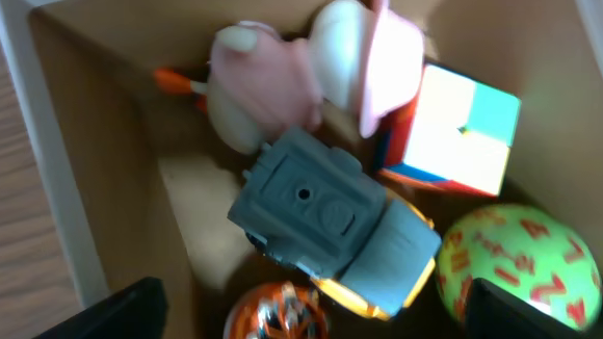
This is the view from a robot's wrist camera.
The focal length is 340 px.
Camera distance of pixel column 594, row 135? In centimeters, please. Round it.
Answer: 13 cm
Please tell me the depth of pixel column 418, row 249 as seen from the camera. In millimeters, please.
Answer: 127 mm
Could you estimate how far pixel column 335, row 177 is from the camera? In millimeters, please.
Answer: 126 mm
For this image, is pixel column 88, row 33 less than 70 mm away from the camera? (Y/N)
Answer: N
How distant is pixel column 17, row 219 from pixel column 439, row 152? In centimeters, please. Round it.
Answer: 22 cm
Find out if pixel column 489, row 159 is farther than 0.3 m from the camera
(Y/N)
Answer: N
